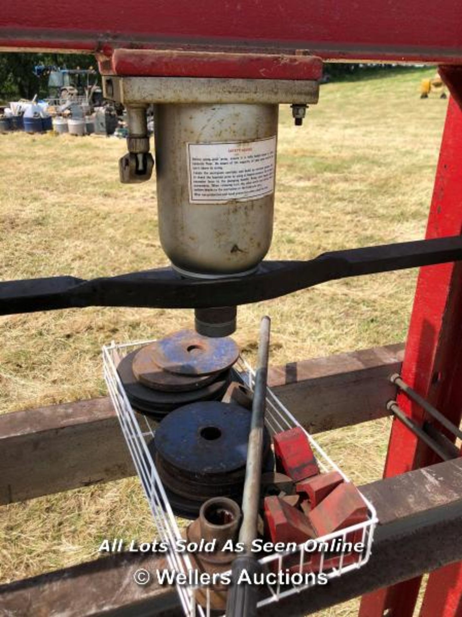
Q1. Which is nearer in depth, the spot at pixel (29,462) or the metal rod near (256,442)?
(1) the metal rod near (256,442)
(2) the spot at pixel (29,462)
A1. (1) the metal rod near (256,442)

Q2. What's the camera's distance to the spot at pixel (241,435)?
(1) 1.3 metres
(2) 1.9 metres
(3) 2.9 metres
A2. (1) 1.3 metres

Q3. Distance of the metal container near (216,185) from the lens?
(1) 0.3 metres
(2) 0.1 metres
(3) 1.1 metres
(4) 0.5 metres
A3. (3) 1.1 metres

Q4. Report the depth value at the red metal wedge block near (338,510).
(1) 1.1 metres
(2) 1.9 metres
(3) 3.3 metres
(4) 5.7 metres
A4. (1) 1.1 metres

